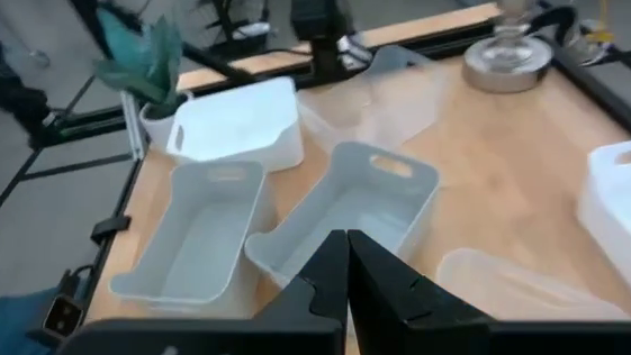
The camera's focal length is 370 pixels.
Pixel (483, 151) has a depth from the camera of 50.0cm.
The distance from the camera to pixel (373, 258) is 8.4cm.
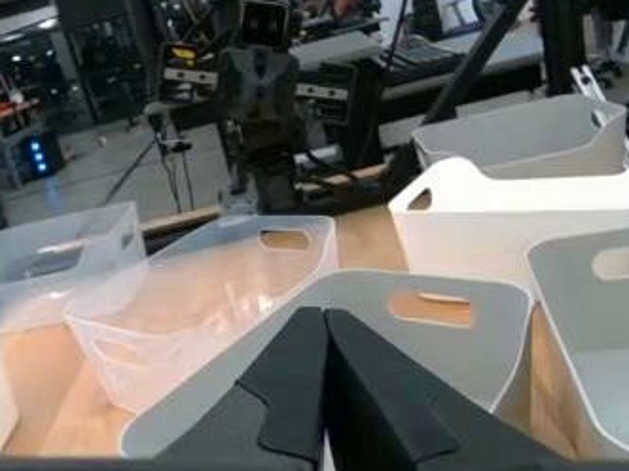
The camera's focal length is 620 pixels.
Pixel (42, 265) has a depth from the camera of 72.8cm.
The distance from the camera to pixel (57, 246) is 72.6cm.
